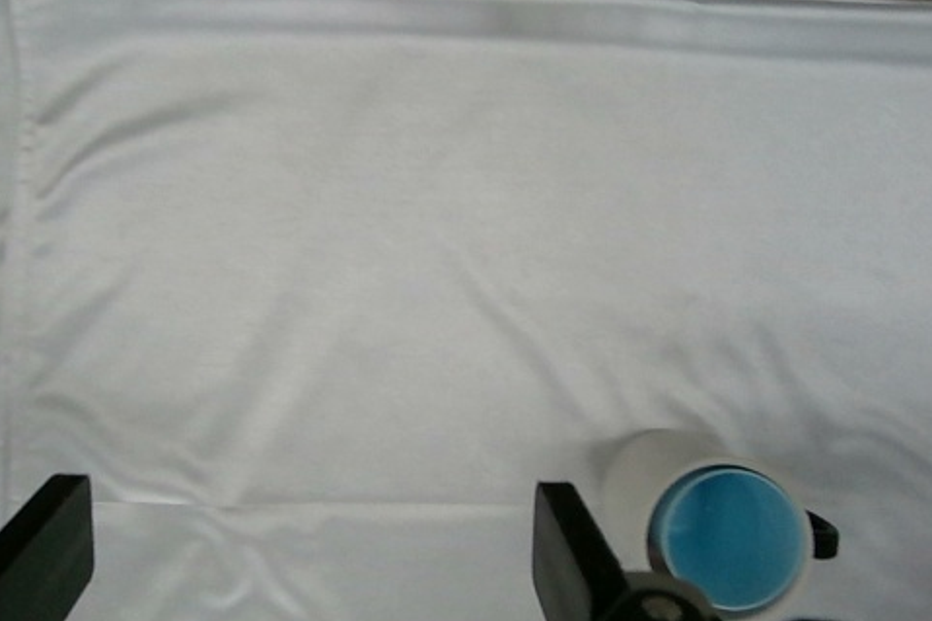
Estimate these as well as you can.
gap fingertips the blue cup:
367 mm
the cloth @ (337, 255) vertical alignment error from the gripper axis, hand camera:
15 mm up
axial distance tip to the cloth:
341 mm
